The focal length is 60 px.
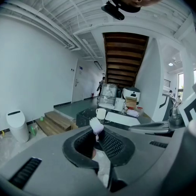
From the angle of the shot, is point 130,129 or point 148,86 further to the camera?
point 148,86

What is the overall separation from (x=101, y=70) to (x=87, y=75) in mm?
2369

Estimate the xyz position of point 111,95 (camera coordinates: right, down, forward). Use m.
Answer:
(0.475, -0.087, 1.990)

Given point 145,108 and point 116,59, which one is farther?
point 116,59

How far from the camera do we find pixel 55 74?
1.61m

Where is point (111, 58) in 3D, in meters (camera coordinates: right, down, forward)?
(0.526, -1.545, 1.991)

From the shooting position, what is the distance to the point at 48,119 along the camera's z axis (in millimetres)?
1384

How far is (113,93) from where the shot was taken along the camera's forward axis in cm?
199.1

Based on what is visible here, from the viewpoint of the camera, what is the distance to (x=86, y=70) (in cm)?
330.4

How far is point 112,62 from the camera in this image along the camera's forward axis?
2.09 metres

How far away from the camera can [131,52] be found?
5.038ft

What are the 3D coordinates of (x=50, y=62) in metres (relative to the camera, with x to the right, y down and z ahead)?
(-1.474, -1.112, 1.323)

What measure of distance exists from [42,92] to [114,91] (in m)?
2.38

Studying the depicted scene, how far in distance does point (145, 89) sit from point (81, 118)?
1.96 m

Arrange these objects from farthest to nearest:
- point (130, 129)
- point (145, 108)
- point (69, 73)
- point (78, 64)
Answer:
1. point (78, 64)
2. point (69, 73)
3. point (145, 108)
4. point (130, 129)

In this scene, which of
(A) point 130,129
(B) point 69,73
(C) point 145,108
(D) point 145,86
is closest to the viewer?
(A) point 130,129

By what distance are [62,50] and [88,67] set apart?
2030 mm

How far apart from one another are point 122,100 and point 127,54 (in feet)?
5.25

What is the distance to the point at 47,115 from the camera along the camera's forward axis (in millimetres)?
1417

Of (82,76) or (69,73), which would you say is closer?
(69,73)

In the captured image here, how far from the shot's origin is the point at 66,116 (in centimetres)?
161.4

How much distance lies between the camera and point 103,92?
81.47 inches

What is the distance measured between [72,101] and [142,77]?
10.786 ft
